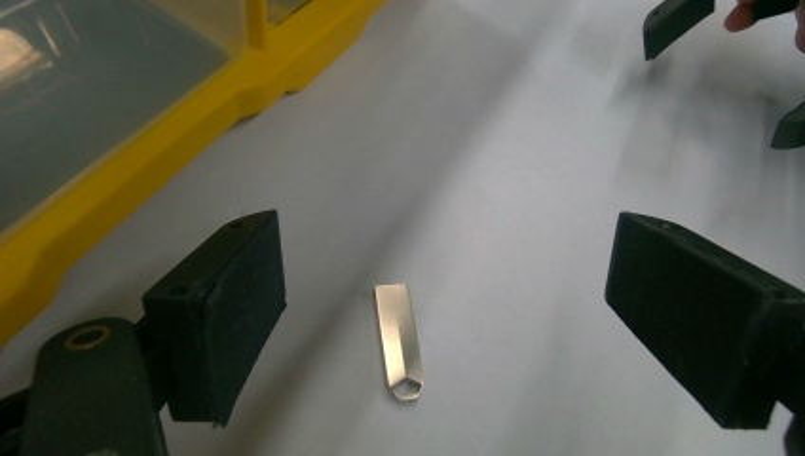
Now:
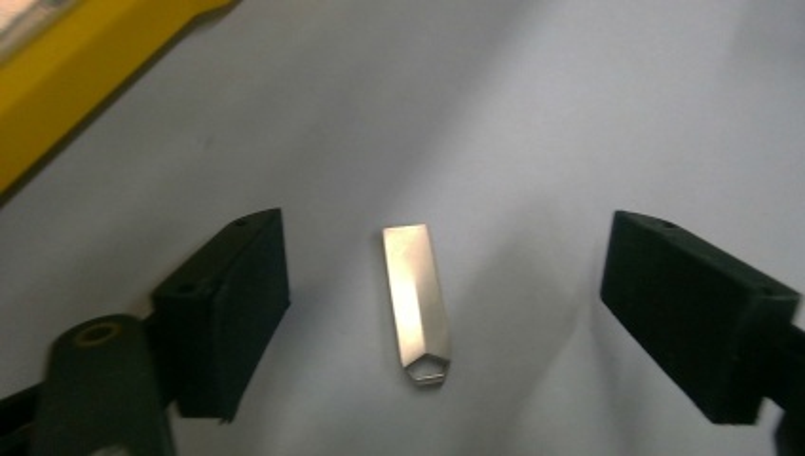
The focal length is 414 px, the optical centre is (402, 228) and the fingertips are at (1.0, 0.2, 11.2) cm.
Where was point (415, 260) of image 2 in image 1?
[398, 309]
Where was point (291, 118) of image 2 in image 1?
[305, 198]
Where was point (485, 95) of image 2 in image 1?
[449, 188]
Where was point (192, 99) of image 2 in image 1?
[230, 180]
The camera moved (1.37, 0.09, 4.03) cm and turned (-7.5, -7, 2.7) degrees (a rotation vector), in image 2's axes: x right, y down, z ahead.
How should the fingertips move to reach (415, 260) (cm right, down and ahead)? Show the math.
Match in image 1: (398, 309)
Lens distortion: small
With the camera's turn undone = (398, 309) rotated by (7.5, 7, -2.7) degrees = (451, 253)
Shift in x = 451 - 415 = 36 px
Pixels from centre = 451 - 402 = 49 px
Depth = (focal length × move right - pixels from centre × move ahead) / shift = (414 × 1.37 - 49 × 4.03) / 36 = (567.18 - 197.47) / 36 = 369.71 / 36 = 10.3 cm
Right of the camera = (x - centre x) × depth / focal length = (415 - 402) × 10.3 / 414 = 0.3 cm
Down from the camera = (y - centre y) × depth / focal length = (260 - 228) × 10.3 / 414 = 0.8 cm
From the fingertips = (right, down, depth) - fingertips = (0.3, 0.8, 10.3) - (1.0, 0.2, 11.2) = (-0.7, 0.6, -0.9) cm
Between the fingers? yes
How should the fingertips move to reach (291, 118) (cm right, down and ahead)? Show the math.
Match in image 1: (305, 198)
Lens distortion: small
With the camera's turn undone = (305, 198) rotated by (7.5, 7, -2.7) degrees = (353, 147)
Shift in x = 353 - 291 = 62 px
Pixels from centre = 353 - 402 = -49 px
Depth = (focal length × move right - pixels from centre × move ahead) / shift = (414 × 1.37 - (-49) × 4.03) / 62 = (567.18 - (-197.47)) / 62 = 764.65 / 62 = 12.3 cm
Right of the camera = (x - centre x) × depth / focal length = (291 - 402) × 12.3 / 414 = -3.3 cm
Down from the camera = (y - centre y) × depth / focal length = (118 - 228) × 12.3 / 414 = -3.3 cm
From the fingertips = (right, down, depth) - fingertips = (-3.3, -3.3, 12.3) - (1.0, 0.2, 11.2) = (-4.3, -3.5, 1.1) cm
Between the fingers? no
